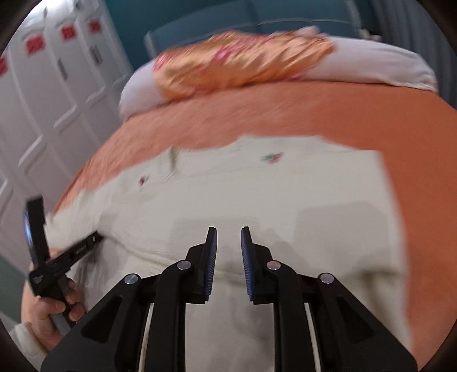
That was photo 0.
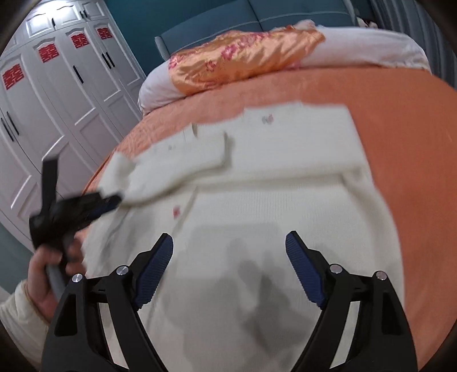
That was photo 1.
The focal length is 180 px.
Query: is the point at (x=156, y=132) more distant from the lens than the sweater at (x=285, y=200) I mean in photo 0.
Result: Yes.
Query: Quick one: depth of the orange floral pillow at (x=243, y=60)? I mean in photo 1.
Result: 599 millimetres.
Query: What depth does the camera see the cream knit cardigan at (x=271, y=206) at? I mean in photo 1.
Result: 178 millimetres.
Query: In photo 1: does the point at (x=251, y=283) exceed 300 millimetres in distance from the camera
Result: No.
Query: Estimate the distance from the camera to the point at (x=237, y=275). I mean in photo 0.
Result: 137 millimetres.
